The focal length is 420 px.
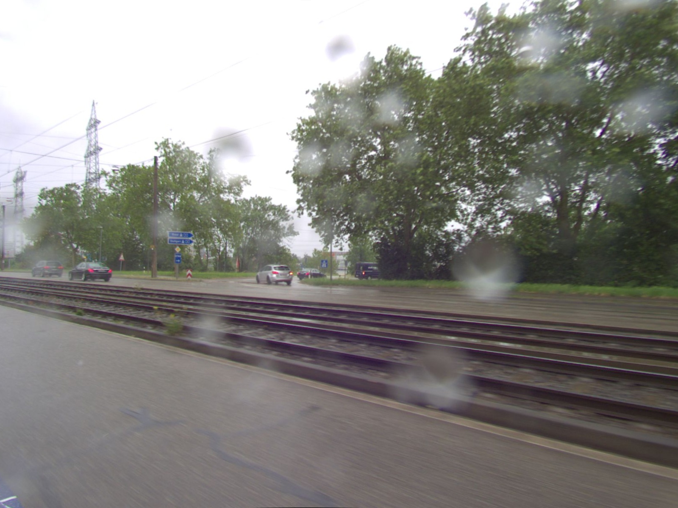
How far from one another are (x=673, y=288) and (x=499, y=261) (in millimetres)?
7957

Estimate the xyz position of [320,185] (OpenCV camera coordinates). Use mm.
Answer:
(-1532, -5325, 33879)

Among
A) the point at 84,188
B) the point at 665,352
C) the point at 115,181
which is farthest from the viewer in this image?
the point at 84,188

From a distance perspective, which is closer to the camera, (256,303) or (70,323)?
(70,323)

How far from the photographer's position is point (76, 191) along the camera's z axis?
6182 centimetres

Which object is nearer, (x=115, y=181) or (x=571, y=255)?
(x=571, y=255)

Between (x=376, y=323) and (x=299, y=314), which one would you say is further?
(x=299, y=314)

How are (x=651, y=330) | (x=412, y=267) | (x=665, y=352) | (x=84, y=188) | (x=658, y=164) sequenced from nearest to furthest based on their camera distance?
(x=665, y=352) < (x=651, y=330) < (x=658, y=164) < (x=412, y=267) < (x=84, y=188)

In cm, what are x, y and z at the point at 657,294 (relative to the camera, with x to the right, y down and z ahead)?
(1398, 171, 1971)

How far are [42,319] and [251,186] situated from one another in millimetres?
40387

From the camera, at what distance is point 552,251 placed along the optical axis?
2653cm

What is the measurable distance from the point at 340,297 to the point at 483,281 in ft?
46.8

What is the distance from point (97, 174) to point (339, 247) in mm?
28796

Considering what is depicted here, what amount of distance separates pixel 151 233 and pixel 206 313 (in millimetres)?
35744

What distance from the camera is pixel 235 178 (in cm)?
4750

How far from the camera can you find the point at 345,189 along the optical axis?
2781cm

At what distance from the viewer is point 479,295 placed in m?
21.1

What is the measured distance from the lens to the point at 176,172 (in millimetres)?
46259

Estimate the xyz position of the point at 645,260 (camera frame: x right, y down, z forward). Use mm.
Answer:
(16480, 318, 24134)

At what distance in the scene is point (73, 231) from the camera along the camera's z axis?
206 ft

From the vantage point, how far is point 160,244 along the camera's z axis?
152 ft

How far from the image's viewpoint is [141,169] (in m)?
41.4

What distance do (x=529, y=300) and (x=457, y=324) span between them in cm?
1141
